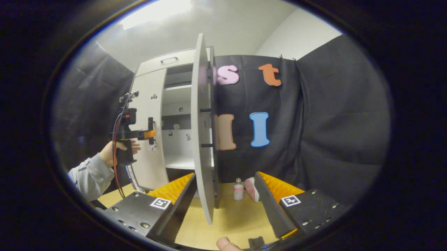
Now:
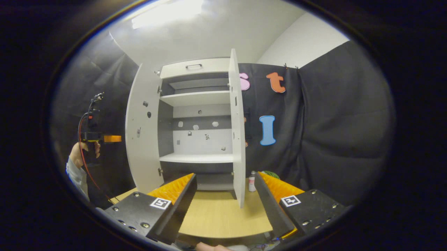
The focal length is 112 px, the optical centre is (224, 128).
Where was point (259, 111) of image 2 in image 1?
[250, 108]
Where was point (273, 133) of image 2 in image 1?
[266, 132]
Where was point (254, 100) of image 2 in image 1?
[244, 94]
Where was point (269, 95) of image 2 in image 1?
[262, 89]
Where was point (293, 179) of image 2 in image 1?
[291, 182]
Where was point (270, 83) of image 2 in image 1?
[263, 75]
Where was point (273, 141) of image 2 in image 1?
[267, 141]
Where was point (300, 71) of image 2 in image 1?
[298, 62]
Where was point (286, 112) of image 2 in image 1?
[282, 108]
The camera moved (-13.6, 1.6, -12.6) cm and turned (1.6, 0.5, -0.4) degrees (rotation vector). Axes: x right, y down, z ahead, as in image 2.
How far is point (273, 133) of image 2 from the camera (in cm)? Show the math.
Match in image 1: (266, 132)
Lens distortion: small
Without the rotation = (266, 132) rotated by (-1.6, -0.5, 0.4) degrees = (265, 135)
Shift in x = 265 - 273 = -8 px, too small to triangulate
Estimated depth ≈ 106.4 cm
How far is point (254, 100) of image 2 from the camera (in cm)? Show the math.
Match in image 1: (244, 94)
Lens distortion: too large to triangulate
Estimated depth ≈ 107.0 cm
